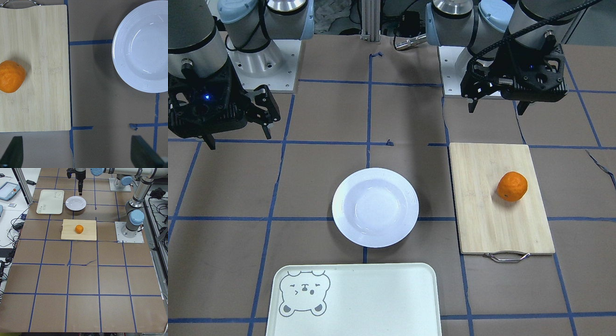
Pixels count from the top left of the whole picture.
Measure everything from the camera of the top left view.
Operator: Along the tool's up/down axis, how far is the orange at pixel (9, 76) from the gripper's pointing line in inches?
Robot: up by 1.2 in
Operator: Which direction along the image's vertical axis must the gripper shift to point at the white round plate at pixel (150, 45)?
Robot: up
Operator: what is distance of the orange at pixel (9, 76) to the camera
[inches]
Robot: approx. 16.1 in
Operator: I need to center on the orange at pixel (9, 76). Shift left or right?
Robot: left
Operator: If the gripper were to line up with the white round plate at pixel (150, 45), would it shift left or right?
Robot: right
